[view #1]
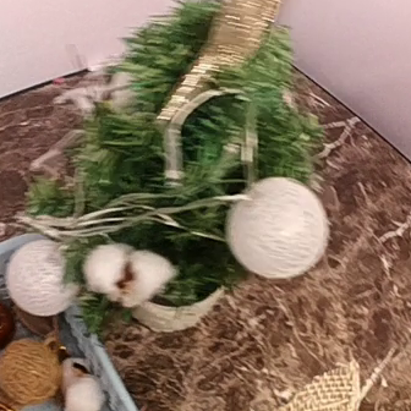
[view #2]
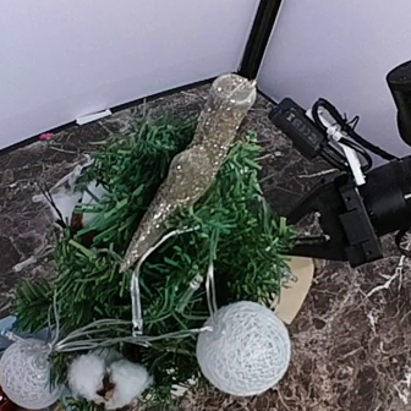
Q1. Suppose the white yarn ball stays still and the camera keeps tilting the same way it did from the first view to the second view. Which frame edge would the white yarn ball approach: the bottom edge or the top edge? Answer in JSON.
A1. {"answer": "the bottom edge"}

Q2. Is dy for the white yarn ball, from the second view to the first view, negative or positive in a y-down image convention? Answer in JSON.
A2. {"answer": "negative"}

